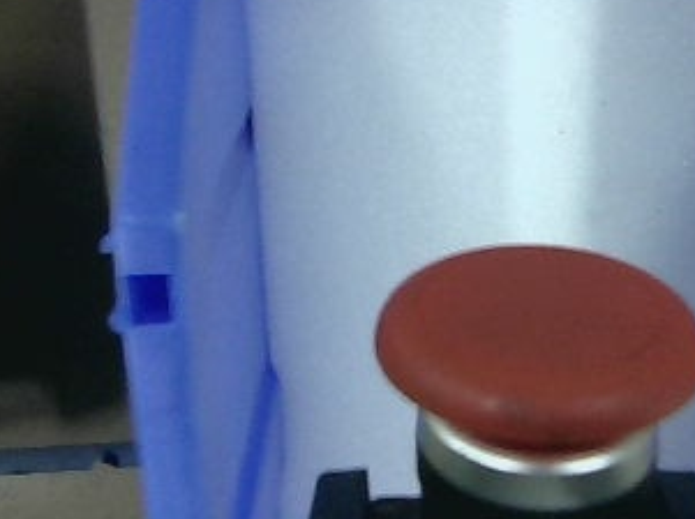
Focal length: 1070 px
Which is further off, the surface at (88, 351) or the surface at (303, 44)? I'd go with the surface at (88, 351).
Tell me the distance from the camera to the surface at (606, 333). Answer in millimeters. Close to 138 millimetres.
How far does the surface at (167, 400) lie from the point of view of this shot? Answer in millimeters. 216 millimetres from the camera.
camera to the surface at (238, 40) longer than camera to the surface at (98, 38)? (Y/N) N
